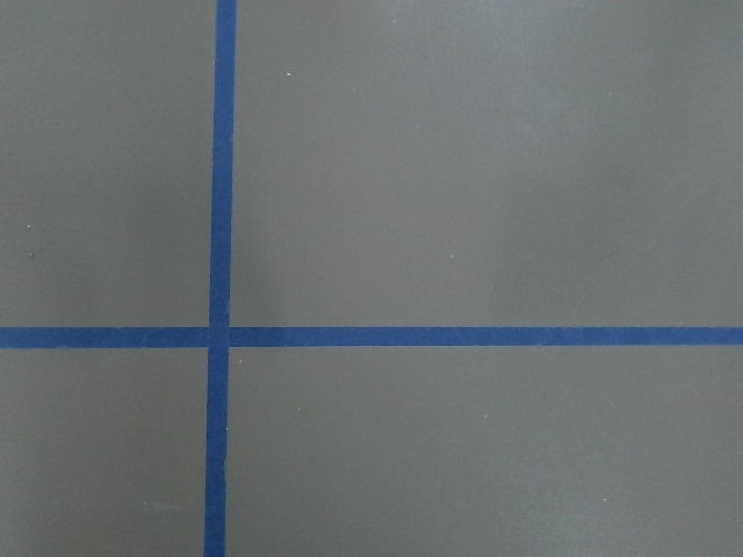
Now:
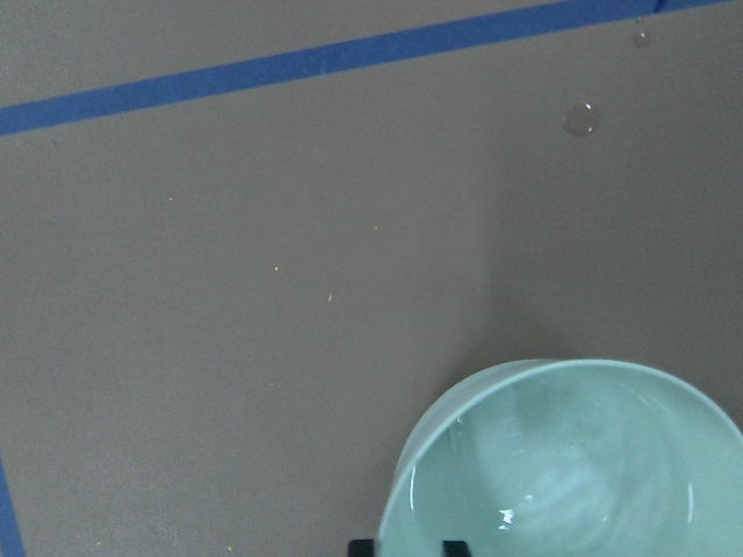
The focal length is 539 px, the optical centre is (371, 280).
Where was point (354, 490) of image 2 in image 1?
out of view
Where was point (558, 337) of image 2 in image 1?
out of view
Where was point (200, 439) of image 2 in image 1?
out of view
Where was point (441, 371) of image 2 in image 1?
out of view
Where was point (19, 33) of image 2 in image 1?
out of view
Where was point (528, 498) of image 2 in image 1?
out of view
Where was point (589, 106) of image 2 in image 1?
out of view
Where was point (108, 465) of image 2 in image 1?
out of view
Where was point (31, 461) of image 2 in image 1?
out of view
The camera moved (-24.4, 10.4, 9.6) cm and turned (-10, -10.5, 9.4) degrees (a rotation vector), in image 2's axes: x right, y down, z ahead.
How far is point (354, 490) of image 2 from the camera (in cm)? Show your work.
Match in image 1: out of view, so can't triangulate
Depth ≈ 21.5 cm
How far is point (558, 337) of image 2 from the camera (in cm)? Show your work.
Match in image 1: out of view, so can't triangulate
Depth ≈ 20.6 cm
